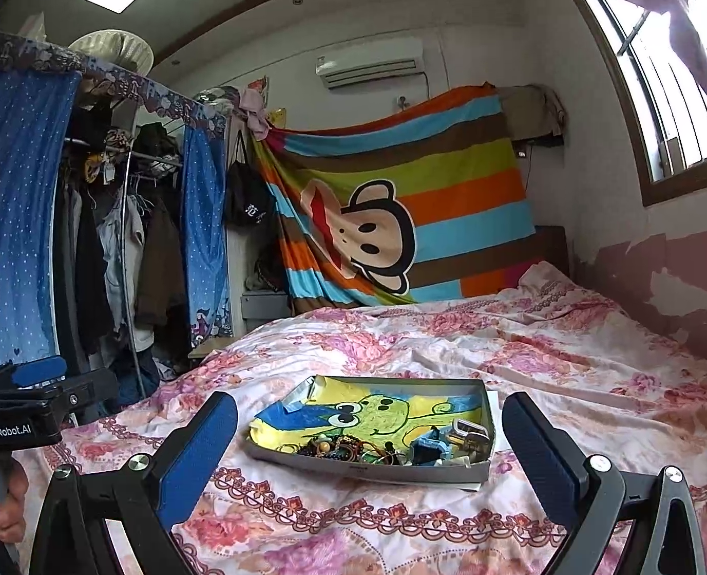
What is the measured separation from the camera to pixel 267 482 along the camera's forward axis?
35.9cm

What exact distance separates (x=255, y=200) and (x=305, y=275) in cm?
49.3

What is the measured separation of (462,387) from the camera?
21.25 inches

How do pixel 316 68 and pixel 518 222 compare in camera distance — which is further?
pixel 316 68

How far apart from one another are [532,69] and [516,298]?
5.594 feet

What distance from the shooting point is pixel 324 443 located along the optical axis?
0.422m

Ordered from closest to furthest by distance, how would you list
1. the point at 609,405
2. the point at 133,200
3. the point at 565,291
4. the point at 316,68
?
the point at 609,405 < the point at 133,200 < the point at 565,291 < the point at 316,68

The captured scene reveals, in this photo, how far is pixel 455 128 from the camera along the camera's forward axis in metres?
1.706

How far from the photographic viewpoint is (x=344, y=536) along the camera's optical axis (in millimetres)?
251

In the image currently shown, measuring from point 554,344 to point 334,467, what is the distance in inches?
32.05

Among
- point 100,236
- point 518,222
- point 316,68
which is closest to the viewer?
point 100,236

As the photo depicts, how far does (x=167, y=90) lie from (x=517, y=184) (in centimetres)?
194.8

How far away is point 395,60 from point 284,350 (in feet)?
6.867

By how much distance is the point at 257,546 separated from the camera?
245mm

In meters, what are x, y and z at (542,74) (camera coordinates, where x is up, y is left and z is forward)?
(1.547, -1.308, 1.557)

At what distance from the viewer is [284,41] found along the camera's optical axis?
228.5 cm

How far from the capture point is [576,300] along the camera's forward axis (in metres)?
1.123

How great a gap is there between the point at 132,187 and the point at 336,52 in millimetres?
1800

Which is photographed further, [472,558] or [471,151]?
[471,151]

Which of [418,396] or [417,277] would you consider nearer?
[418,396]

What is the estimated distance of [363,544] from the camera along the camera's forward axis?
0.789 ft

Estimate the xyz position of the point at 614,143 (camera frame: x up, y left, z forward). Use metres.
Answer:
(0.674, -1.153, 0.934)

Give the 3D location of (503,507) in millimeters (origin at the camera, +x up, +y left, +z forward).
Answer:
(-239, -163, 254)
